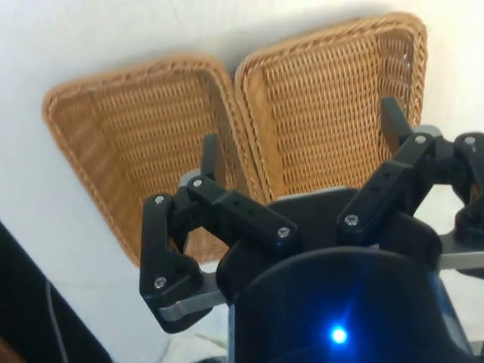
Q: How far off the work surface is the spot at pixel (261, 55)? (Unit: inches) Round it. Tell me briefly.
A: It's 3 inches up.
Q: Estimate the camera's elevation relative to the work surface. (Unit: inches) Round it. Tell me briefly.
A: It's 19 inches up.
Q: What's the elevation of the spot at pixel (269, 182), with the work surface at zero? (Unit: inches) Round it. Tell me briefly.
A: It's 2 inches up.
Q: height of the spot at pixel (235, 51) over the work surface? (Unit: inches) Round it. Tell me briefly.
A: Its height is 0 inches.
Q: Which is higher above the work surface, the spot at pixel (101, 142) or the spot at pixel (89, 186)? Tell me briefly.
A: The spot at pixel (89, 186) is higher.
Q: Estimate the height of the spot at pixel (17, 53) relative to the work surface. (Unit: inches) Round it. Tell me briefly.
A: Its height is 0 inches.
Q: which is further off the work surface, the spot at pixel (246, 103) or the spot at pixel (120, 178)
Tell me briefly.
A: It's the spot at pixel (246, 103).
